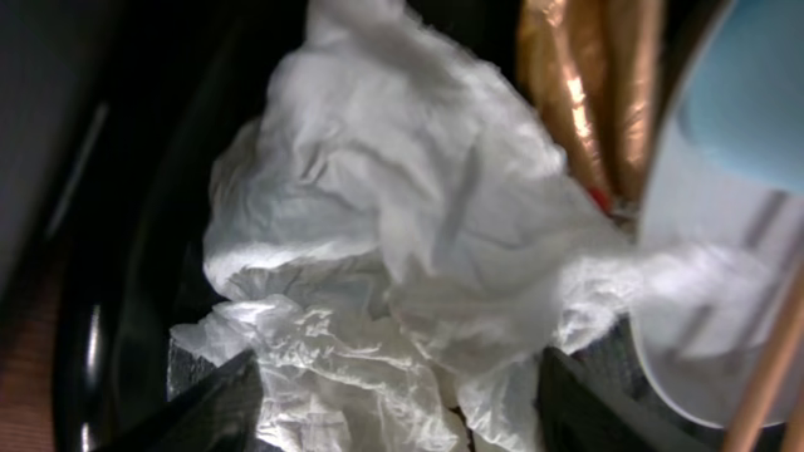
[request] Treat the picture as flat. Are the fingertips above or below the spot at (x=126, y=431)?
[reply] The fingertips appear above the spot at (x=126, y=431) in the picture.
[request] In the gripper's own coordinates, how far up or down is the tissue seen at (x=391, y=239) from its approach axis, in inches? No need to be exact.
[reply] Up 1 inch.
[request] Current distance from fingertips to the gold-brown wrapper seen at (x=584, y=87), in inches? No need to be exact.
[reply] 3 inches.
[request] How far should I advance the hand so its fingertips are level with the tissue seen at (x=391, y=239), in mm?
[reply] 16 millimeters.
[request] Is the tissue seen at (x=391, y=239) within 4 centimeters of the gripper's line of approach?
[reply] Yep.
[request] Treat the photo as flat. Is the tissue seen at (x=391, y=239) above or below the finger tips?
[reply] In the photo, the tissue seen at (x=391, y=239) is above the finger tips.
